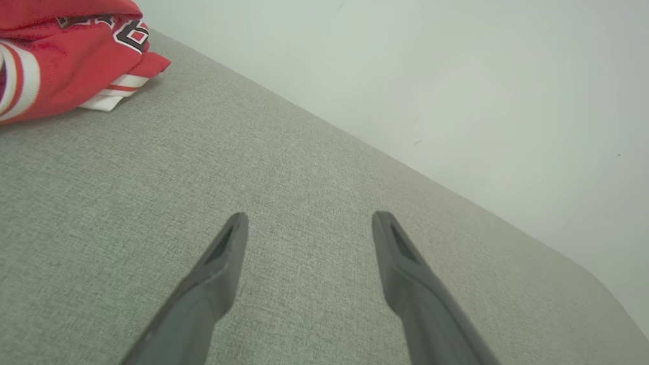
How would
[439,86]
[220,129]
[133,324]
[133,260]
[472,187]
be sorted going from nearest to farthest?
[133,324] → [133,260] → [220,129] → [439,86] → [472,187]

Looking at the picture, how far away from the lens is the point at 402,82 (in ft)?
2.006

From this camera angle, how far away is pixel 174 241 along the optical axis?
0.608 ft

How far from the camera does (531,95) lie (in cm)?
61.9

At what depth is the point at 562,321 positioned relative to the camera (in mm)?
354

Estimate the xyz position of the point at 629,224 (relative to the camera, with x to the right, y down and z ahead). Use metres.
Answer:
(0.738, 0.102, 0.755)

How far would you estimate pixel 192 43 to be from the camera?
0.578 metres

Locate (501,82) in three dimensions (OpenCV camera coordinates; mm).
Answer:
(328, -185, 608)

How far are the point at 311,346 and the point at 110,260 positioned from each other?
0.417 ft

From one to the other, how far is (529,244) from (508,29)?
14.46 inches

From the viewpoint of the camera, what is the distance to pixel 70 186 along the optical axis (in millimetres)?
177

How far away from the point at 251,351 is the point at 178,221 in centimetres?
9.4

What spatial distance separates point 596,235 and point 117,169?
1.000m

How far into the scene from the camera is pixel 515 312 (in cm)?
31.3

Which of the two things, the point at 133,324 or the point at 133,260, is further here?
the point at 133,260

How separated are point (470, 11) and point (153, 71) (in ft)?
1.707

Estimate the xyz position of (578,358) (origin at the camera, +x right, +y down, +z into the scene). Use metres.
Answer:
(0.269, 0.185, 0.315)

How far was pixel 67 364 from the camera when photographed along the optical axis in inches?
4.81

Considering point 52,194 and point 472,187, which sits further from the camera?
point 472,187

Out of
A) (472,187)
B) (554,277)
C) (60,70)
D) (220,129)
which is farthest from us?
(472,187)

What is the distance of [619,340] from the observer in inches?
15.98

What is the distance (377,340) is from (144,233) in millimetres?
168

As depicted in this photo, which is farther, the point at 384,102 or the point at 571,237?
the point at 571,237
